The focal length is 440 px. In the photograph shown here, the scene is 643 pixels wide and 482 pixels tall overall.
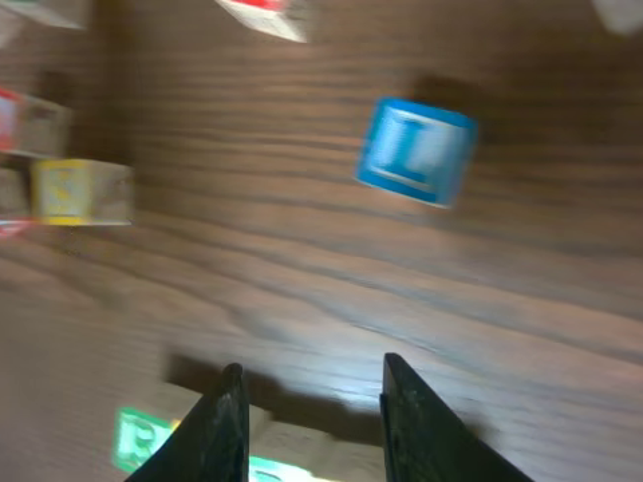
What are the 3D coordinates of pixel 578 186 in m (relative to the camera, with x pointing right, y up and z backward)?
(0.091, 0.019, -0.157)

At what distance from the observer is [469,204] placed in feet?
0.55

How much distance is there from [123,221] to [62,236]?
50 millimetres

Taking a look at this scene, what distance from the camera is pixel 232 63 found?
19.7cm

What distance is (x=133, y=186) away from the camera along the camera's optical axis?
21.8 centimetres

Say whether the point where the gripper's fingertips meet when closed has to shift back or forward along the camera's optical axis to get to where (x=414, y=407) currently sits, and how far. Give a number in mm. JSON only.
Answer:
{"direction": "back", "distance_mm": 24}

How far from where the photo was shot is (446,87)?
0.17 m

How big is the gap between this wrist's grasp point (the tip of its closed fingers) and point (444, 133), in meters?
0.09

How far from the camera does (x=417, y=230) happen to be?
17.5 cm

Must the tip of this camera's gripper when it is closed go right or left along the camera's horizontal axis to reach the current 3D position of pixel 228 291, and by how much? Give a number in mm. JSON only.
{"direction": "left", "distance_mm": 39}

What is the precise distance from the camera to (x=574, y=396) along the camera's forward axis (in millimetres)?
160

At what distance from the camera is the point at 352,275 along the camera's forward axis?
0.18m

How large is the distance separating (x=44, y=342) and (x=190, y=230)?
0.12 meters

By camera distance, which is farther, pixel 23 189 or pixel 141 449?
pixel 23 189

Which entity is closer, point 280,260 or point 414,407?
point 414,407

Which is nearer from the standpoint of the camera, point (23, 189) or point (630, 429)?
point (630, 429)

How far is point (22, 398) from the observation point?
0.25 m

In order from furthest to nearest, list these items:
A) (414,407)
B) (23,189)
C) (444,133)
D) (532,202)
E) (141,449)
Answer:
1. (23,189)
2. (141,449)
3. (532,202)
4. (444,133)
5. (414,407)

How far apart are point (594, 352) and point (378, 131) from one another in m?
0.11

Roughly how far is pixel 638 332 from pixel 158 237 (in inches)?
7.98

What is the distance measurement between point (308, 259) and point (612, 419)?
4.96 inches

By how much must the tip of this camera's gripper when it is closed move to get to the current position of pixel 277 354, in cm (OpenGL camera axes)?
(-1.5, -1.7, -10.1)

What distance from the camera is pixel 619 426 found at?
0.16 meters

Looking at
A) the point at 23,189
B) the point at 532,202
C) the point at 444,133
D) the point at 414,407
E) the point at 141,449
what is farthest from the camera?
the point at 23,189

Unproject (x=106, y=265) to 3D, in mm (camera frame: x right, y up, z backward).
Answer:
(-114, -13, -225)

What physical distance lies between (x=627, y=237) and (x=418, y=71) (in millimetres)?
96

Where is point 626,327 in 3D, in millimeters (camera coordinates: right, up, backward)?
(106, -30, -154)
